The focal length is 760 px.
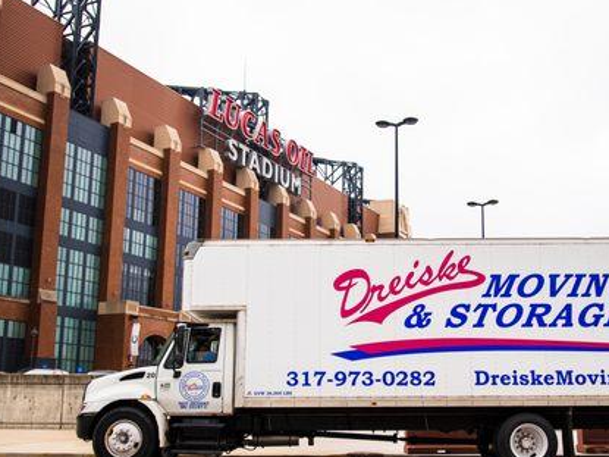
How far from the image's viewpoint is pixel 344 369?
550 inches

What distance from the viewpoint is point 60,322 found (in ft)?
183

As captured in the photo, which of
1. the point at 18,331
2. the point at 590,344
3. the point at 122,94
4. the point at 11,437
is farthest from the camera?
the point at 122,94

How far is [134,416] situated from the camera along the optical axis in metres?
13.9

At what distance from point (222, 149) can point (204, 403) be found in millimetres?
65599

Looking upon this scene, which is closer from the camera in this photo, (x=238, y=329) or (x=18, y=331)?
(x=238, y=329)

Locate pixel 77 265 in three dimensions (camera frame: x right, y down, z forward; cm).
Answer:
(-1697, 277, 5797)

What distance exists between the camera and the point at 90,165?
59.8 metres

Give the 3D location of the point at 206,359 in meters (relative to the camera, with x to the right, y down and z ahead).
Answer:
(-1.84, 2.45, 14.33)

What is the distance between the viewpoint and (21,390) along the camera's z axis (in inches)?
949

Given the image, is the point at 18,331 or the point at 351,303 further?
the point at 18,331

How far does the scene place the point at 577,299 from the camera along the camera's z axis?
14.0m

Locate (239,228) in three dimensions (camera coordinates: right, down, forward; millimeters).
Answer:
(-6613, 19, 78867)

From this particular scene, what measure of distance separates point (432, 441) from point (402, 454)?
1.03m

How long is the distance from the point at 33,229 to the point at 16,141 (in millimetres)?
6166

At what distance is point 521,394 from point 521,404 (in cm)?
19

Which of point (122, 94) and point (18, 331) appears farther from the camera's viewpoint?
point (122, 94)

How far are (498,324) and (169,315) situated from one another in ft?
169

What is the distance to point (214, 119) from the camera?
246 ft

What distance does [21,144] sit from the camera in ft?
177

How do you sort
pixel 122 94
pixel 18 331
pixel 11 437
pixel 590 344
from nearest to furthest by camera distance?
pixel 590 344
pixel 11 437
pixel 18 331
pixel 122 94

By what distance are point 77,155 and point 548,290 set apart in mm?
49855

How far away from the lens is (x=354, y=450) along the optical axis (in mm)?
16635
